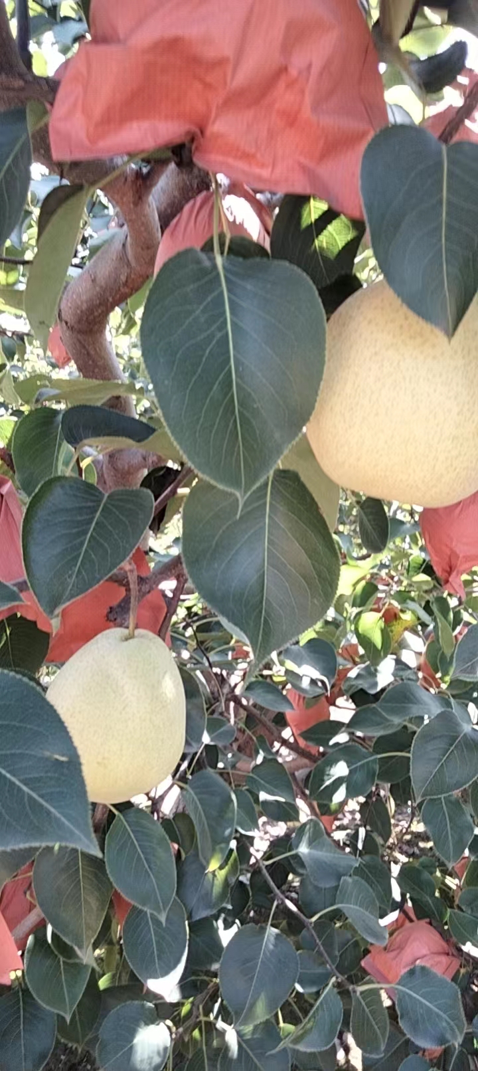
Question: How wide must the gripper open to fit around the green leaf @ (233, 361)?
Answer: Width-wise, the green leaf @ (233, 361) comes in at 0.070 m.

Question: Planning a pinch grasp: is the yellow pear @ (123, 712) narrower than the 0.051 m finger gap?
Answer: No

